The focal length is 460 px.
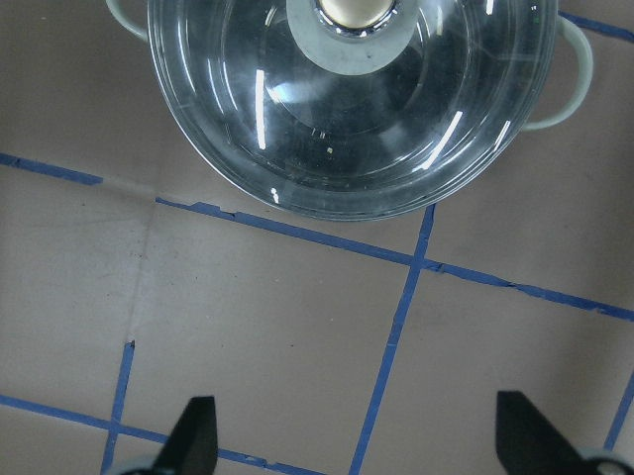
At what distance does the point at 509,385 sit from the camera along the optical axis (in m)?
0.45

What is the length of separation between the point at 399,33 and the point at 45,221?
1.206ft

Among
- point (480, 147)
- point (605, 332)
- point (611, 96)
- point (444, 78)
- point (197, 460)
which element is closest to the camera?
point (197, 460)

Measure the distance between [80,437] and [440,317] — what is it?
0.38m

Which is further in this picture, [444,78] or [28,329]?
[28,329]

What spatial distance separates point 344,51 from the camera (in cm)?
23.8

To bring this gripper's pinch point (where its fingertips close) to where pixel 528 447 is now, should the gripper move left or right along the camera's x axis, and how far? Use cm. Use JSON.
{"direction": "right", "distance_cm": 4.4}

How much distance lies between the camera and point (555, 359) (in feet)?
1.44

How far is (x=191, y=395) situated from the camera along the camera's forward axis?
454mm

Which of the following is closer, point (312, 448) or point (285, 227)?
point (285, 227)

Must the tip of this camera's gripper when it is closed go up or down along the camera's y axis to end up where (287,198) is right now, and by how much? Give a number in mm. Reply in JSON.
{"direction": "up", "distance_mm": 83}

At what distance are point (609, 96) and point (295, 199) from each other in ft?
1.02

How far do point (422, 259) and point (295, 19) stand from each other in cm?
25.6

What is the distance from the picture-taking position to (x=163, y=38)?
0.924 ft

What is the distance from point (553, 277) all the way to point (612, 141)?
0.13m

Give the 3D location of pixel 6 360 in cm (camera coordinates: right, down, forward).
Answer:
(-30.9, 12.2, 45.2)

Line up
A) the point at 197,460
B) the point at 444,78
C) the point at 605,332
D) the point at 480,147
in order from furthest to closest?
the point at 605,332 > the point at 444,78 > the point at 480,147 > the point at 197,460

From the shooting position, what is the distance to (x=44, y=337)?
0.45m

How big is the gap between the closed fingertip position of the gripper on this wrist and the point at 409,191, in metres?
0.16

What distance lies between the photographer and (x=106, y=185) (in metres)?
0.42

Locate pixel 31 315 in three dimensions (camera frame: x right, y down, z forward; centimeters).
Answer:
(-27.9, 7.5, 44.5)

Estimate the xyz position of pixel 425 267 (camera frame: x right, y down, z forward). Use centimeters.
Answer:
(9.9, 2.8, 43.0)

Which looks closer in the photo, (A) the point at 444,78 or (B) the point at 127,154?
(A) the point at 444,78

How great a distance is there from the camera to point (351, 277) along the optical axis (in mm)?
433

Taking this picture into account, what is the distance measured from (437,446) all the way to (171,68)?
412 mm

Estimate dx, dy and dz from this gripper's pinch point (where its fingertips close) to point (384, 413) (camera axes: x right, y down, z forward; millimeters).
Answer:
(53, 115, 292)

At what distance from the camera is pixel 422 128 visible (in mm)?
369
